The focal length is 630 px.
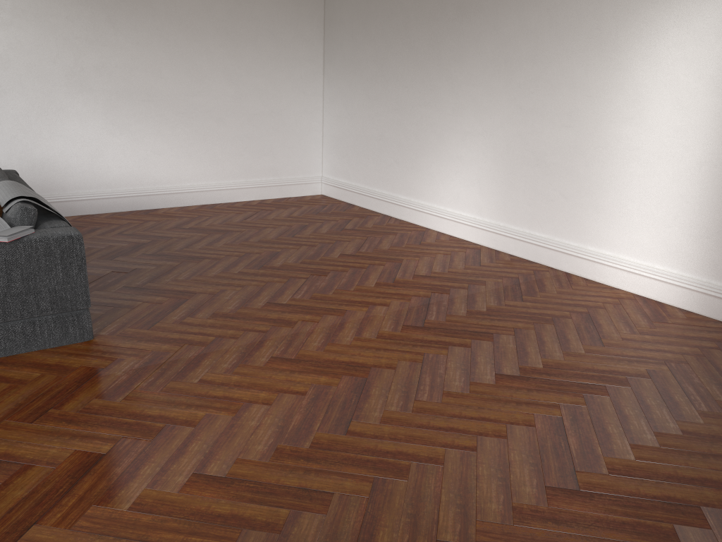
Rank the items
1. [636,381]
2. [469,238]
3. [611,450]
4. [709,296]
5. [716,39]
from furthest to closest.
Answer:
[469,238] > [709,296] > [716,39] > [636,381] > [611,450]

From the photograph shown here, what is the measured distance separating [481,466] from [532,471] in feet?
0.68

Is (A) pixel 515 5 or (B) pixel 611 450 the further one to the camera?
(A) pixel 515 5

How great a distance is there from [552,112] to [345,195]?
10.8ft

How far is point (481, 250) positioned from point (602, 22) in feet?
7.03

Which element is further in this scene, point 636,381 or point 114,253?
point 114,253

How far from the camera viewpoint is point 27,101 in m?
6.20

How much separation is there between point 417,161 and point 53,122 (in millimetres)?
3768

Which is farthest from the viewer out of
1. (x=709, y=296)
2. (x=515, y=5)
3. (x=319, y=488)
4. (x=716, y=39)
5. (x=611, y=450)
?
(x=515, y=5)

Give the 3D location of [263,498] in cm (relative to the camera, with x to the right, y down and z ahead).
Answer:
(-37, 80, 235)

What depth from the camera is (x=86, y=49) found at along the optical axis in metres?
6.37

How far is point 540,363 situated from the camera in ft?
11.7

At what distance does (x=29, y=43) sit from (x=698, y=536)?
669cm

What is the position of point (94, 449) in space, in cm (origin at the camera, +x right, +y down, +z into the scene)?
(-111, 69, 261)

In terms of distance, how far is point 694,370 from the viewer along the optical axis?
354cm

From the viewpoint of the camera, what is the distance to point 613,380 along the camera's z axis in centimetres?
339

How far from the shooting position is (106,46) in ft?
21.2

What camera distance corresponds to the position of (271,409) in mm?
2973

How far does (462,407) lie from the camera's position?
305cm

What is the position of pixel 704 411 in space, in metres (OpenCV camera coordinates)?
(1.70, 0.63, 3.10)

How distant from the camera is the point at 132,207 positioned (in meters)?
7.05

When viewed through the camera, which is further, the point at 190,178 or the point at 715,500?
the point at 190,178

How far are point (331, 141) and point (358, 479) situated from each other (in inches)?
243
